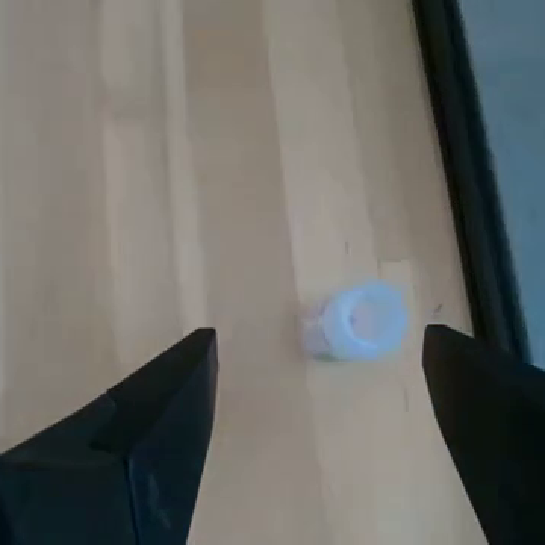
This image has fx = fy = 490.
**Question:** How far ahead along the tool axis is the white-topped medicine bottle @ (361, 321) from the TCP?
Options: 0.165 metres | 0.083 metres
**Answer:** 0.083 metres

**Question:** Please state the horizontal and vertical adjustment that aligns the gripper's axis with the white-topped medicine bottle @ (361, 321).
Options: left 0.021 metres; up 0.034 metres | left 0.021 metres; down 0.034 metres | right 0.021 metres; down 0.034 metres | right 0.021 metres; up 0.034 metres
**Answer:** right 0.021 metres; down 0.034 metres

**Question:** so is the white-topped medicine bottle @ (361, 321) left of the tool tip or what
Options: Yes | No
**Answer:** No

